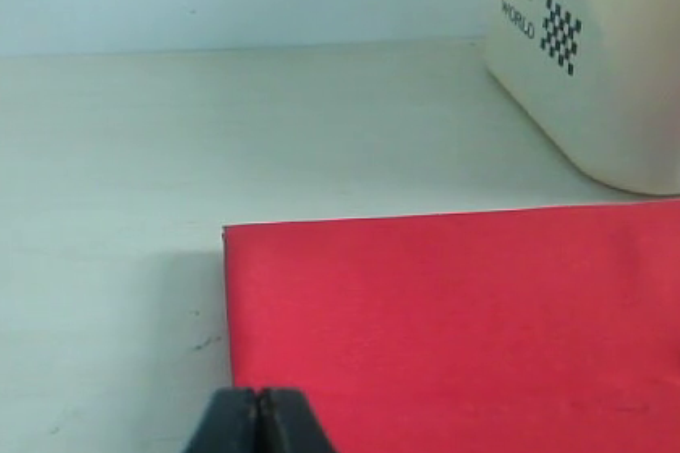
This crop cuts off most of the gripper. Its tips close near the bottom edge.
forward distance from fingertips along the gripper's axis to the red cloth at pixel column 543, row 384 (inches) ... 8
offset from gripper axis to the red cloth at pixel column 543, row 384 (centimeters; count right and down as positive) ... +12, +11
